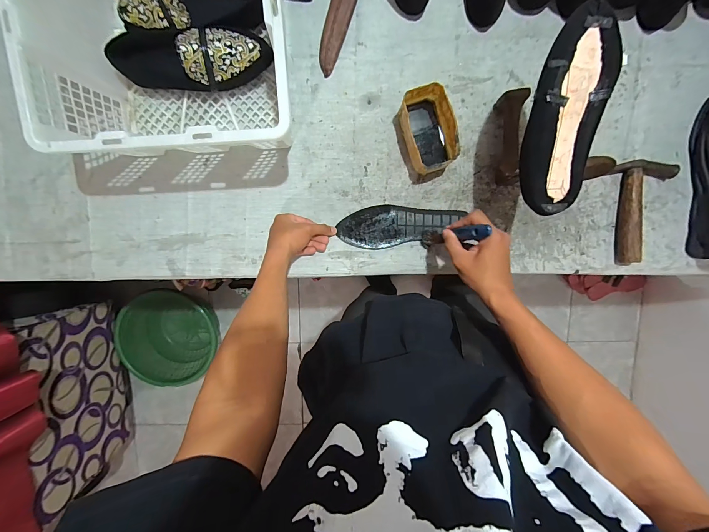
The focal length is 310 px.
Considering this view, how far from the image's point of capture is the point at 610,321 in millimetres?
1365

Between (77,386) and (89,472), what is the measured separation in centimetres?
30.9

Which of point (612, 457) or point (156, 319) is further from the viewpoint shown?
point (156, 319)

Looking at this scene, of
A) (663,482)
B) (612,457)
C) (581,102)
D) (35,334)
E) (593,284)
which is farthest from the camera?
(593,284)

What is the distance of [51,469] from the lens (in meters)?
0.895

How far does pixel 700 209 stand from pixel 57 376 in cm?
162.4

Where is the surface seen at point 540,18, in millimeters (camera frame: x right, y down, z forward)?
(315, -419, 516)

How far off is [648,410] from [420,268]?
5.019 ft

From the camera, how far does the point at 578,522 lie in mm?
195

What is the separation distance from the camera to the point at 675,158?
1.782 ft

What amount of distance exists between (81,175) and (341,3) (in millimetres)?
544

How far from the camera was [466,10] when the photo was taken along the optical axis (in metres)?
0.516

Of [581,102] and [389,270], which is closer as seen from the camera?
[581,102]

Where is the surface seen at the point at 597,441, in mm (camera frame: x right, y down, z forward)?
(243, 175, 304)

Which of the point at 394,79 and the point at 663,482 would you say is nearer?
the point at 663,482

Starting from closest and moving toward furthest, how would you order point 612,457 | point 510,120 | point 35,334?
point 612,457 → point 510,120 → point 35,334

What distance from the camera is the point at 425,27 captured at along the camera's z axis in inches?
20.41

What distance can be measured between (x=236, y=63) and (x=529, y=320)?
1.882 ft

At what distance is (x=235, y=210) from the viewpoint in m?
0.560

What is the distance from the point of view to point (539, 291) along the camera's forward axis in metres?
1.342

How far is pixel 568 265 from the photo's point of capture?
57.2 cm

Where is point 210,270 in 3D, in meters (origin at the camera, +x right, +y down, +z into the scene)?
(-0.268, 0.008, 0.570)

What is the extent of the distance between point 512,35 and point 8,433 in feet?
4.568
